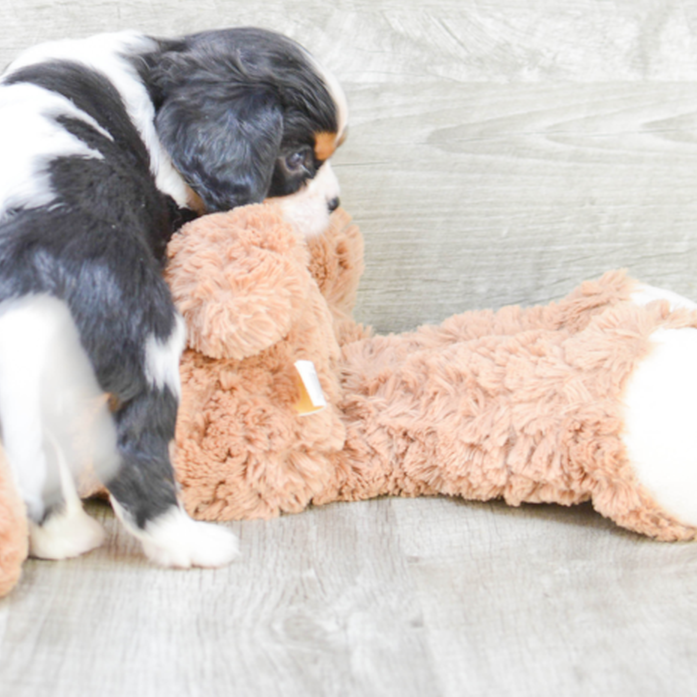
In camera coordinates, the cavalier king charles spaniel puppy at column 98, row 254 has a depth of 84.7 centimetres.
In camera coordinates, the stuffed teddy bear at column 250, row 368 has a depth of 93.0 centimetres.
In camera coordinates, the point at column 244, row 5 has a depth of 110.5 centimetres.
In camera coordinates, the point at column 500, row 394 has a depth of 94.7 centimetres.
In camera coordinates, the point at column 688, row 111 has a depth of 111.9 centimetres.
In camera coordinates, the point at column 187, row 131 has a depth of 93.9 centimetres.
